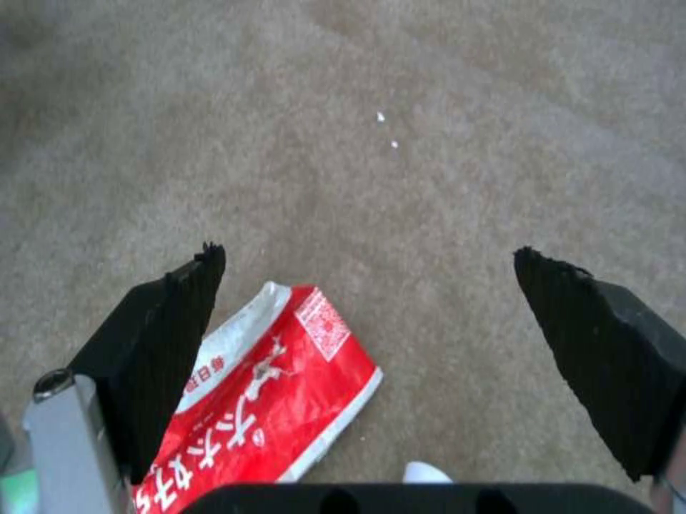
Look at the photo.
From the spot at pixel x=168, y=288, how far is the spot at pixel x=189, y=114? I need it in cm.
32.9cm
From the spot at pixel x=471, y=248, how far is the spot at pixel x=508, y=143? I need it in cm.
12.1cm
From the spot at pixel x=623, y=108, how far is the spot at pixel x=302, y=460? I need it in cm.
46.1cm
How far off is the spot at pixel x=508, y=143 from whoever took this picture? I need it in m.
0.372m
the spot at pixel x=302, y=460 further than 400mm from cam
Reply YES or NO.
NO
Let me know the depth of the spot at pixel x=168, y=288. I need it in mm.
89mm
